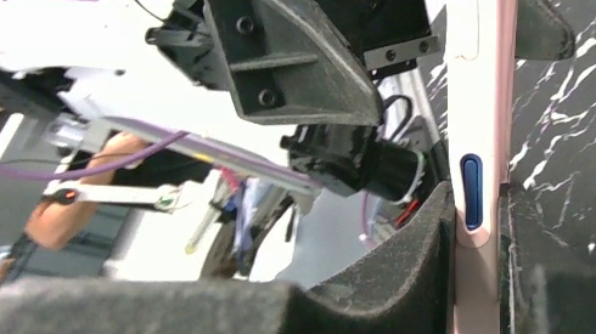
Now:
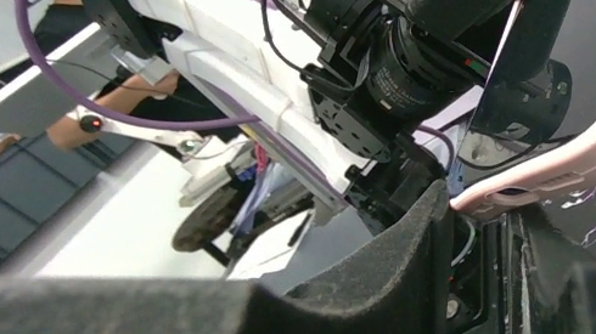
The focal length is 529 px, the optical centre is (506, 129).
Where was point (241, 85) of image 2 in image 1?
[152, 106]
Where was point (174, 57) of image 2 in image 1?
[79, 107]
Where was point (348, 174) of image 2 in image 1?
[283, 144]
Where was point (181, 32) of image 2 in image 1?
[76, 80]
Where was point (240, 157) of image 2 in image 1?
[219, 191]
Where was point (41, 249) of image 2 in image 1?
out of view
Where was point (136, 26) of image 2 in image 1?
[30, 90]
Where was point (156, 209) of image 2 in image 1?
[172, 272]
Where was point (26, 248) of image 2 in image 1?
out of view
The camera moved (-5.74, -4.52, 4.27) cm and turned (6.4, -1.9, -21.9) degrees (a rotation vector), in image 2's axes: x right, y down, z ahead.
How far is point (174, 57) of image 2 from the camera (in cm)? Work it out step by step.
Match in image 1: (79, 107)
Lens distortion: too large to triangulate
Depth by eye ≈ 44.1 cm
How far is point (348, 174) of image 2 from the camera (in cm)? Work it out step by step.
Match in image 1: (283, 144)
Lens distortion: small
With the camera's turn undone = (283, 144) rotated by (-6.4, 1.9, 21.9) degrees = (302, 121)
Parallax in y = 121 - 174 = -53 px
Pixels from centre = 121 - 129 = -8 px
Depth = (focal length × move down - pixels from centre × move ahead) / parallax = (529 × (-4.52) - (-8) × 4.27) / (-53) = (-2391.08 - (-34.16)) / (-53) = -2356.92 / (-53) = 44.5 cm
